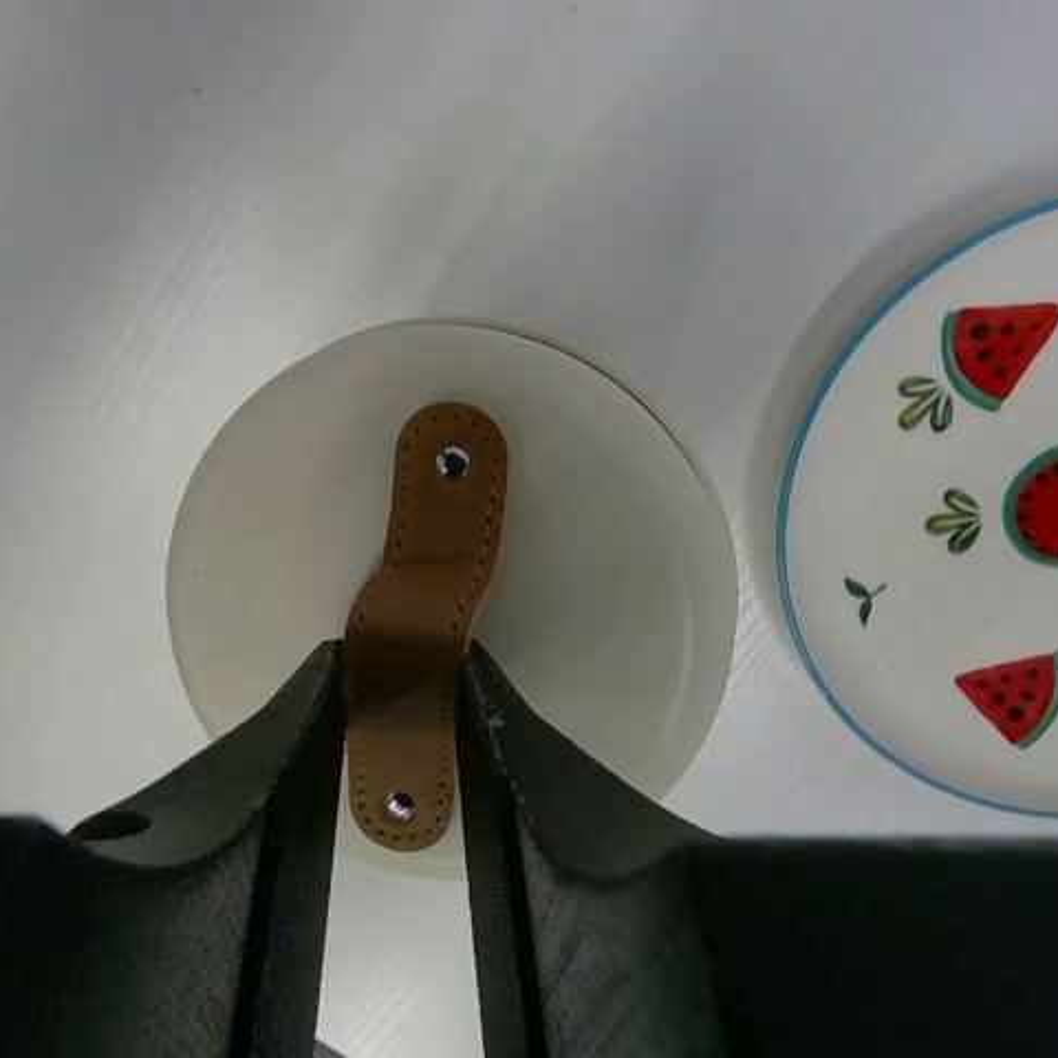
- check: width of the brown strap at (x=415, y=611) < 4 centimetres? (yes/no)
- yes
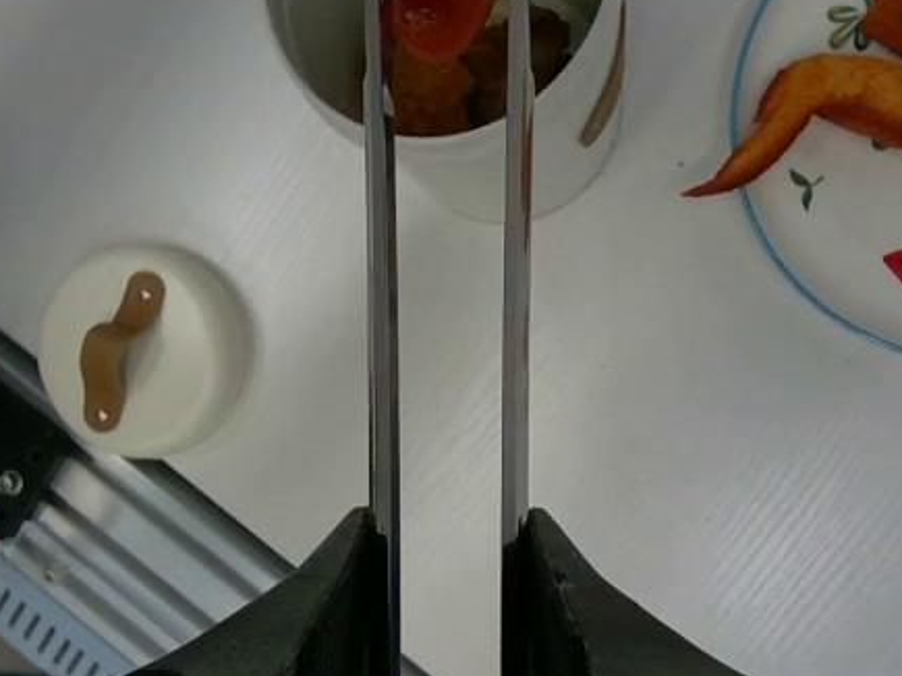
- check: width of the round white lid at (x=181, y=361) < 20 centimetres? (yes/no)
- yes
